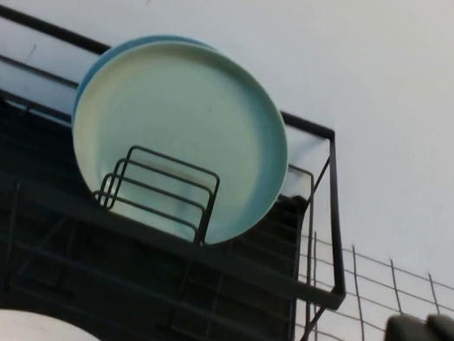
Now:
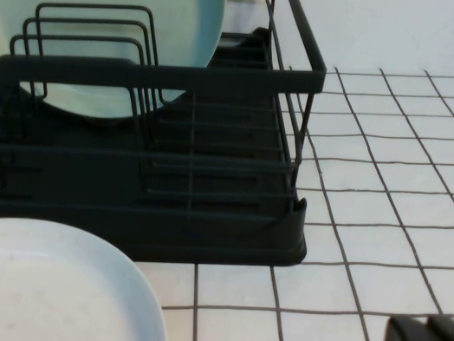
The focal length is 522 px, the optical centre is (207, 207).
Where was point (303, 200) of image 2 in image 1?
out of view
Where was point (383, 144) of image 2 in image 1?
[375, 335]
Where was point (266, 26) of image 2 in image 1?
[306, 197]
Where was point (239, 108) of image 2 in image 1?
[264, 264]
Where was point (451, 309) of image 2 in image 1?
out of view
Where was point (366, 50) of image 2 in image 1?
[383, 242]
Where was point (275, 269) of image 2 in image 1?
out of view
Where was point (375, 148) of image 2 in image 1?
[368, 337]
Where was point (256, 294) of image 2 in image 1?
out of view
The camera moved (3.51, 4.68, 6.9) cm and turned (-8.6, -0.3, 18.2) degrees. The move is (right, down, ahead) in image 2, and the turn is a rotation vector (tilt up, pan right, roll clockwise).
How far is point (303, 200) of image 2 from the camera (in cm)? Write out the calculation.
Match in image 1: out of view, so can't triangulate
Estimated depth ≈ 34.2 cm
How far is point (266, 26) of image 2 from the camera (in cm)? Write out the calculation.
Match in image 1: (306, 197)
Lens distortion: small
Corrected for the turn = (306, 197) rotated by (8.6, 0.3, -18.2) degrees = (290, 87)
Disparity in y = 87 − 26 = 61 px
Pixels from centre = 87 − 207 = -120 px
Depth = (focal length × move down − pixels from centre × move ahead) / disparity = (522 × 4.68 − (-120) × 6.9) / 61 = (2442.96 − (-828)) / 61 = 3270.96 / 61 = 53.6 cm
